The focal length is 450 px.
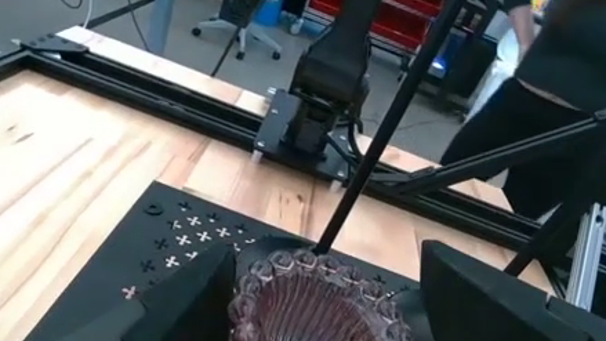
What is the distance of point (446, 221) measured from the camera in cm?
60.3

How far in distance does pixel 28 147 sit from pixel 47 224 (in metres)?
0.113

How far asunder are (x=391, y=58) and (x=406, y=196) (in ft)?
13.317

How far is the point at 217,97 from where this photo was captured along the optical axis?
2.190ft

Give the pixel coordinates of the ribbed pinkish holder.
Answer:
[320,340]

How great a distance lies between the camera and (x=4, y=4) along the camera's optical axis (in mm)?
2607

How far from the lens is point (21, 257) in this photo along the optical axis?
330mm

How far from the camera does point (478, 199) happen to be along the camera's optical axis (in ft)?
2.186

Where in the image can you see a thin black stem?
(383, 127)

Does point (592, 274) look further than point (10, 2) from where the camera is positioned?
No

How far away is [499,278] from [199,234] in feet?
0.548

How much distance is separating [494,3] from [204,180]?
145.30 inches

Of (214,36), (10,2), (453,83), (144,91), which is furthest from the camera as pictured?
(453,83)

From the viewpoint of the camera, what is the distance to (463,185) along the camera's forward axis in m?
0.722

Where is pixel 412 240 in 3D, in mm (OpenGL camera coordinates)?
(132, -86, -542)

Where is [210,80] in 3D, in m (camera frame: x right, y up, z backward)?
(-0.146, 0.141, -0.705)

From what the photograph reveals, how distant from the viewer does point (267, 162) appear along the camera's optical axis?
572mm

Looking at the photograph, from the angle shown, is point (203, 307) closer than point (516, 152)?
Yes

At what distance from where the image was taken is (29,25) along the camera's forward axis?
2514mm
